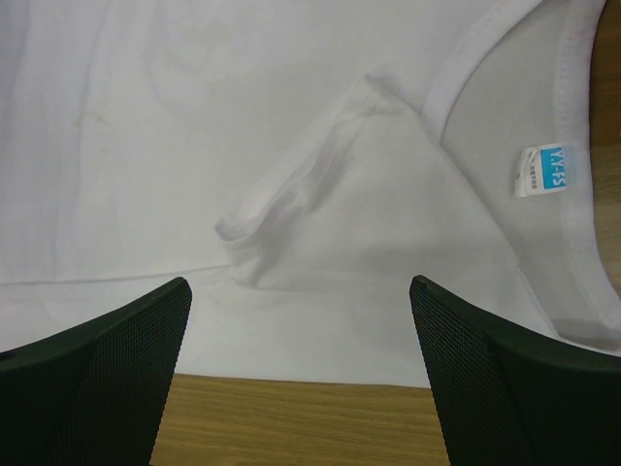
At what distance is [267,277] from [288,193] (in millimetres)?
65

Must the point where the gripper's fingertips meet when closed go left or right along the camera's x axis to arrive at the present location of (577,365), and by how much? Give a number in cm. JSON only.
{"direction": "right", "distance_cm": 5.0}

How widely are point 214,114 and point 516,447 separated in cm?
26.4

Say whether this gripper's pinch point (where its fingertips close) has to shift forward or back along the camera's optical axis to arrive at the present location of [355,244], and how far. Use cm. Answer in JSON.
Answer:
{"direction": "forward", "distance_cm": 10.0}

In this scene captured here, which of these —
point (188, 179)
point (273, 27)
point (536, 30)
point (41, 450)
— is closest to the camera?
point (41, 450)

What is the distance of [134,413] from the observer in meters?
0.103

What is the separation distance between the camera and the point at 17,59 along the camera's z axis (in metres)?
0.351

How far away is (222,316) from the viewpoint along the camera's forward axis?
1.003 ft

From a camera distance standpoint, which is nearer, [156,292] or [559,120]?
[156,292]

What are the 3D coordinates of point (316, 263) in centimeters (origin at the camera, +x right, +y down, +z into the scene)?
(0.2, 2.0, 26.3)

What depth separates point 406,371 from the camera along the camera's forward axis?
0.250 metres

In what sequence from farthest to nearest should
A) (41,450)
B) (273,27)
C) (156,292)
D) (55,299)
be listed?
(55,299), (273,27), (156,292), (41,450)

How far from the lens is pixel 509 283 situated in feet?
0.707

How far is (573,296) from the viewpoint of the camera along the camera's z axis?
204 mm

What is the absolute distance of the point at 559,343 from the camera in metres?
0.083

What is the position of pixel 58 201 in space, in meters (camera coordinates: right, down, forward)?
(-0.245, -0.032, 0.363)

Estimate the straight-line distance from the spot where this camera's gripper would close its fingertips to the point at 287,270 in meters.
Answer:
0.125

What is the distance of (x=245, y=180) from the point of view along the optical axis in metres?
0.274

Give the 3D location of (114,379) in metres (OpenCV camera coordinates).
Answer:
(-0.049, 0.036, 0.093)

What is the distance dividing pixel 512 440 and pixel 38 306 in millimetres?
479

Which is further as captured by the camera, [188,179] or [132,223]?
[132,223]

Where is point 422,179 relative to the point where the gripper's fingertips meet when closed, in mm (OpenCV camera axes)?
(71, -53, 76)

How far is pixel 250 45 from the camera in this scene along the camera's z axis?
0.833 feet

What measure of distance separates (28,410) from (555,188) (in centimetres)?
22.8

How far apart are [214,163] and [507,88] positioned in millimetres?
196

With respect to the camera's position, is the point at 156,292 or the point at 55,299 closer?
the point at 156,292

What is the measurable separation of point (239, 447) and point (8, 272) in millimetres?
327
